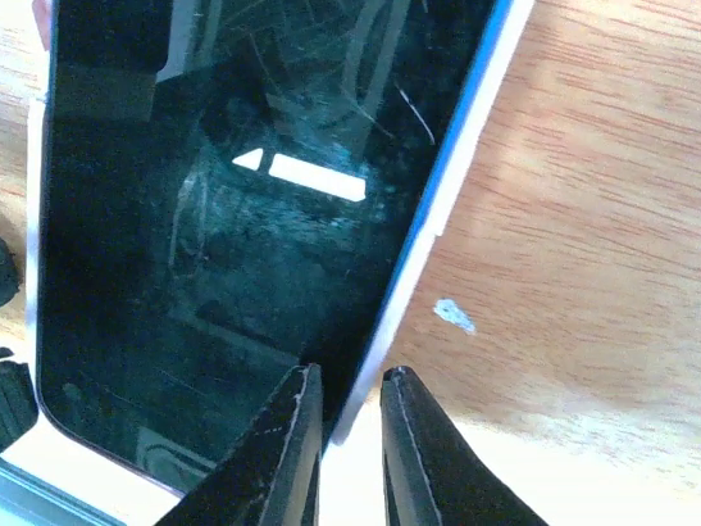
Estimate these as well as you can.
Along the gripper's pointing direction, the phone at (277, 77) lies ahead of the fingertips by 1.2 centimetres.
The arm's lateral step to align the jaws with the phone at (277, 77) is 1.2 centimetres left.
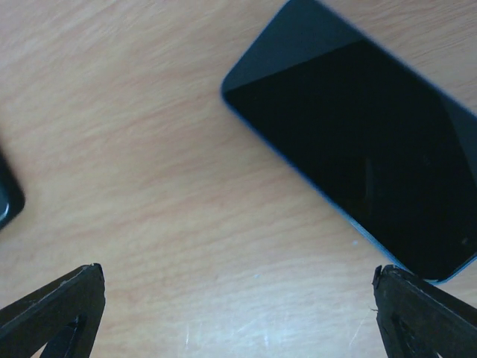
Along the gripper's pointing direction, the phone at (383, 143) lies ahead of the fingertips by 6.2 centimetres.
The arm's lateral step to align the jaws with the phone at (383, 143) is 6.9 centimetres right.
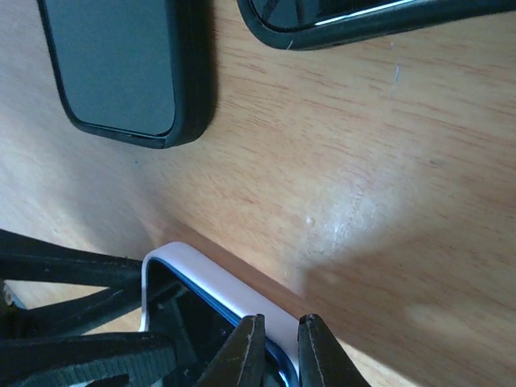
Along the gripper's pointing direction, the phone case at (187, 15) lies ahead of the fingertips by 2.5 centimetres.
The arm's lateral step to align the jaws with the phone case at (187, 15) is 2.4 centimetres left.
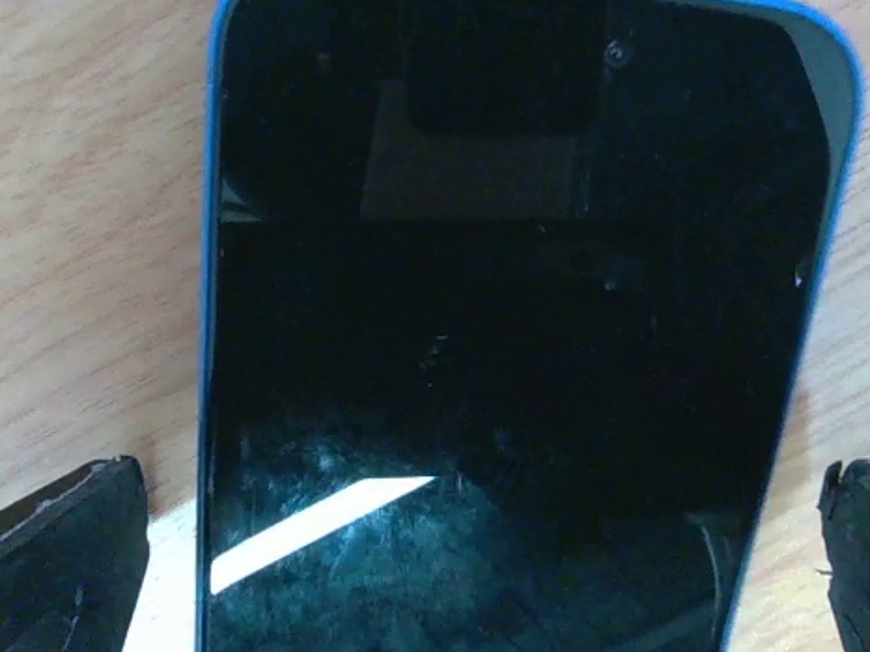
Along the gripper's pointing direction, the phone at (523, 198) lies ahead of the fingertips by 1.1 centimetres.
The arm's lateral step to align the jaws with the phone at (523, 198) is 0.5 centimetres right.
